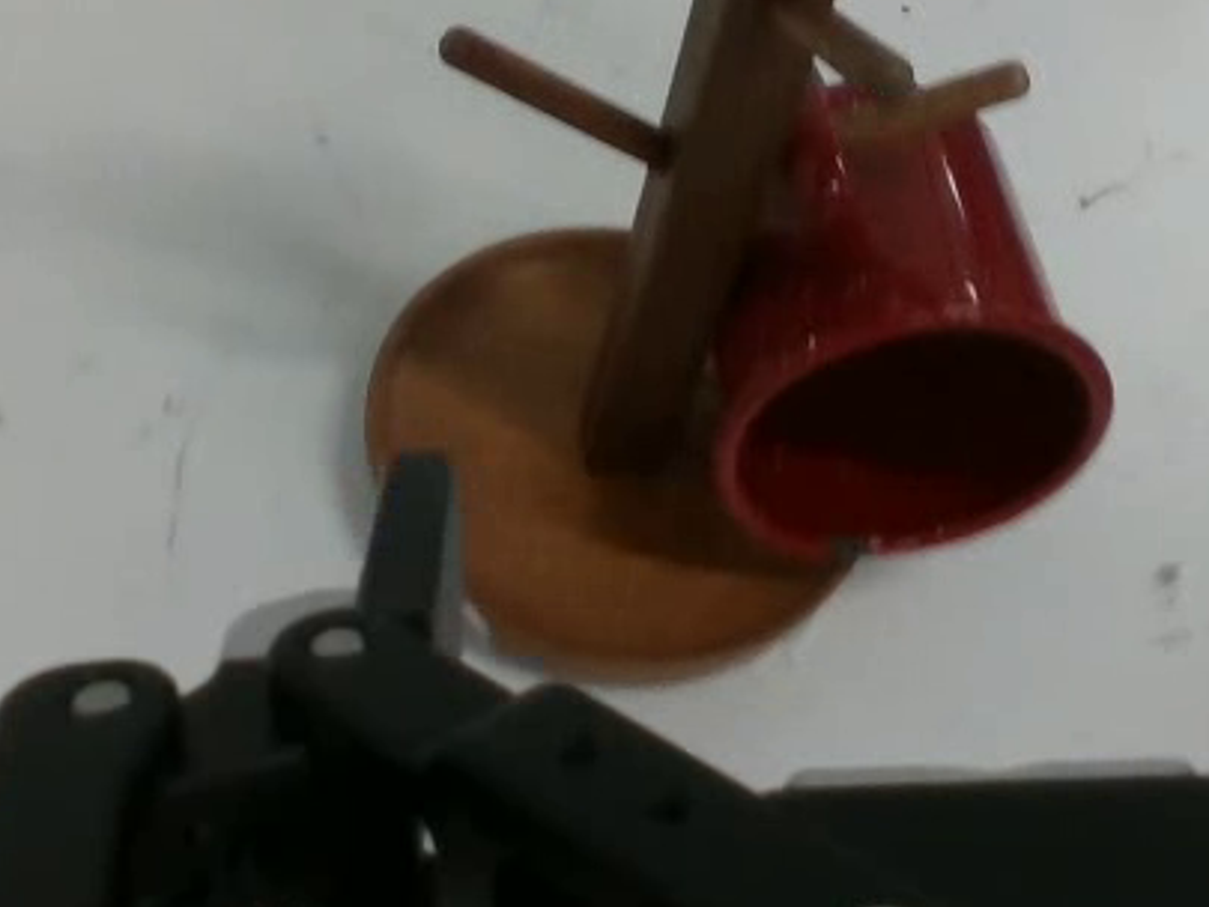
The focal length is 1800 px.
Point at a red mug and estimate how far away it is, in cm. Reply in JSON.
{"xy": [911, 395], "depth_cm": 50.7}
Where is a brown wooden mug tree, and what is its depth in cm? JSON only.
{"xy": [547, 362], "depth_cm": 53.2}
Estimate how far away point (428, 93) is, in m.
0.612
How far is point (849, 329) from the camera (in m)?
0.413
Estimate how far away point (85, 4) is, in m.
0.616
